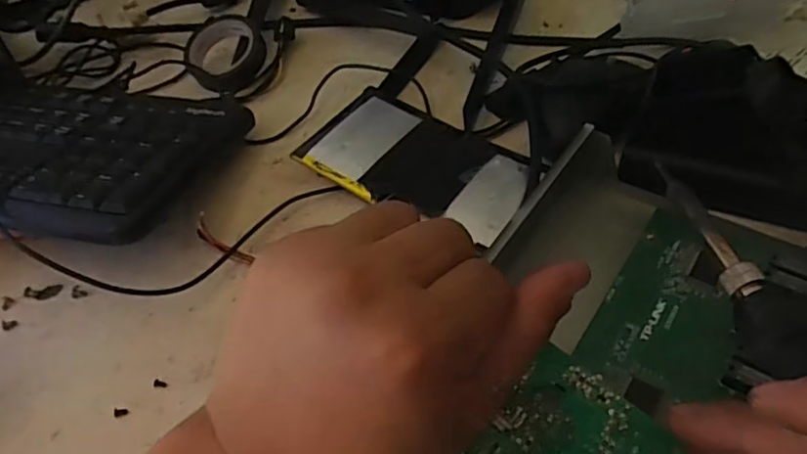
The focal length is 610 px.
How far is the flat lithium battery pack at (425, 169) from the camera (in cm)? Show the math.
Edge pixels: (320, 128), (513, 215)
Actual span ~ 13.2 cm
Apparent span = sqrt((513 - 320)**2 + (215 - 128)**2) = 212 px
Depth = focal length * actual span / apparent span = 610 * 13.2 / 212 = 38.0 cm
